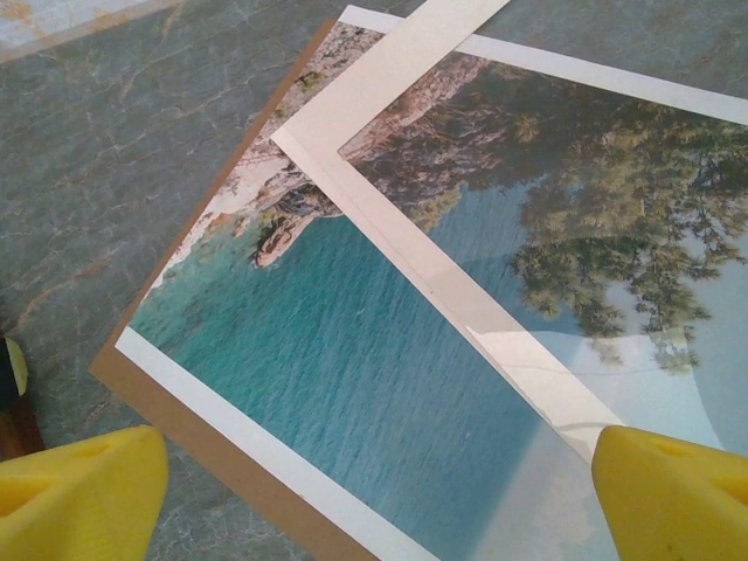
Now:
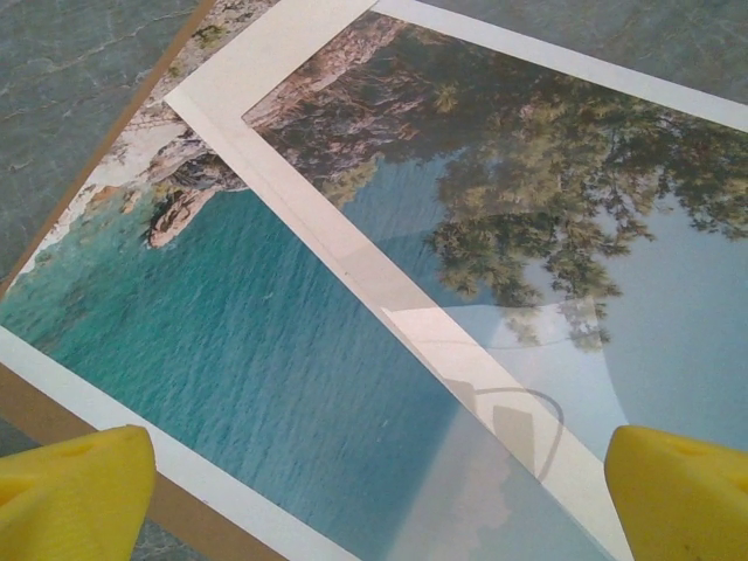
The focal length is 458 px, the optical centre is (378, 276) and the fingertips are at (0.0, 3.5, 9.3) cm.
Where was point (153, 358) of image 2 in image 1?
[258, 364]
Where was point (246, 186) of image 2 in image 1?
[341, 212]
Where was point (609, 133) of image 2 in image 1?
[696, 157]
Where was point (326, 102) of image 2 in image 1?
[414, 135]
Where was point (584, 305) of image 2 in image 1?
[670, 327]
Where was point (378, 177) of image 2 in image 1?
[462, 203]
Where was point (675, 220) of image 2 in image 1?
out of view
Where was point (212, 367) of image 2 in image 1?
[309, 374]
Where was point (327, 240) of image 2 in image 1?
[414, 261]
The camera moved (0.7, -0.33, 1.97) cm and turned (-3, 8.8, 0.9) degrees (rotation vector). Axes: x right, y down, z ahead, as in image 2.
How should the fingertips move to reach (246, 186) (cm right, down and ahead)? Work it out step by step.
In image 1: (341, 212)
Lens distortion: small
Corrected for the turn = (341, 212) rotated by (3, -8.8, -0.9) degrees = (267, 187)
Parallax in x = 267 - 246 = 21 px
Pixels from centre = 267 - 378 = -111 px
Depth = (focal length · move right - pixels from centre · move ahead) / parallax = (458 · 0.7 - (-111) · 1.97) / 21 = (320.6 - (-218.67)) / 21 = 539.27 / 21 = 25.7 cm
Right of the camera = (x - centre x) · depth / focal length = (246 - 378) · 25.7 / 458 = -7.4 cm
Down from the camera = (y - centre y) · depth / focal length = (186 - 276) · 25.7 / 458 = -5.1 cm
From the fingertips = (right, down, depth) - fingertips = (-7.4, -5.1, 25.7) - (0.0, 3.5, 9.3) = (-7.4, -8.6, 16.4) cm
Between the fingers? no
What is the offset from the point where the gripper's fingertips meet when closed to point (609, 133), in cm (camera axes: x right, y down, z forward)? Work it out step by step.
In image 1: (696, 157)
Lens distortion: small
Corrected for the turn = (696, 157) rotated by (3, -8.8, -0.9) degrees = (603, 138)
Parallax in x = 603 - 609 = -6 px, too small to triangulate
Depth by eye ≈ 23.8 cm
Right of the camera = (x - centre x) · depth / focal length = (609 - 378) · 23.8 / 458 = 12.0 cm
Down from the camera = (y - centre y) · depth / focal length = (133 - 276) · 23.8 / 458 = -7.4 cm
From the fingertips = (right, down, depth) - fingertips = (12.0, -7.4, 23.8) - (0.0, 3.5, 9.3) = (12.0, -10.9, 14.5) cm
Between the fingers? no
